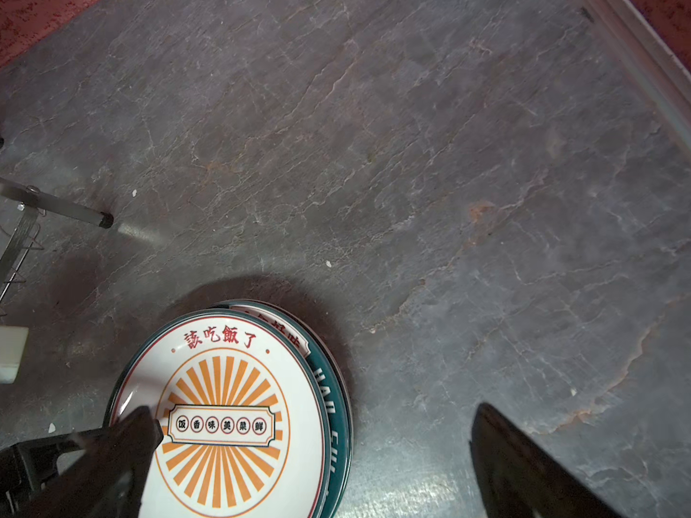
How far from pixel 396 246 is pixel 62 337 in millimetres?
358

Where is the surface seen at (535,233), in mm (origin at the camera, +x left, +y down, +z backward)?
(-144, -19, -268)

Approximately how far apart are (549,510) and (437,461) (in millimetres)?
207

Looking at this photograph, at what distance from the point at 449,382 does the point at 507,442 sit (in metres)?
0.187

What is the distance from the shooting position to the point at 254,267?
0.298 m

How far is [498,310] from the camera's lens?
26.4 cm

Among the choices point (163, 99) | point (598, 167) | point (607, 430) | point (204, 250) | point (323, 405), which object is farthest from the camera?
point (163, 99)

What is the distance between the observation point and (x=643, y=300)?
0.829 ft

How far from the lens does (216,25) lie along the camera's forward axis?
1.139 ft

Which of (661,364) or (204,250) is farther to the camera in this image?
(204,250)

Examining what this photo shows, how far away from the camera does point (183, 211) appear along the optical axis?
31.9 cm

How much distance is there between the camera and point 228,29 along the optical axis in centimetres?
34.4

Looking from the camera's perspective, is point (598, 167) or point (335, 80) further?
point (335, 80)

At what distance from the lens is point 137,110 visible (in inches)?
13.72

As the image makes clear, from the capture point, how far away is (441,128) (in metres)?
0.291

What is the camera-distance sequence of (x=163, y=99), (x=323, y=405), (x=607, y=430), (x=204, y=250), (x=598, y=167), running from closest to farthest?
(x=323, y=405) < (x=607, y=430) < (x=598, y=167) < (x=204, y=250) < (x=163, y=99)

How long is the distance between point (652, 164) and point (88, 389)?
1.711ft

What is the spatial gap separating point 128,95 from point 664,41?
523 millimetres

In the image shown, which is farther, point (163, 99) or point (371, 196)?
point (163, 99)

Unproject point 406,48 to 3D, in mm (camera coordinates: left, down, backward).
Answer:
(-57, -187, -307)

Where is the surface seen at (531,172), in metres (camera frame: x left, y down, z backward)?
(-0.147, -0.066, -0.275)

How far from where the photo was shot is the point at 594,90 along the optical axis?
27.8 cm

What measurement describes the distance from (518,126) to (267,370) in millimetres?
272
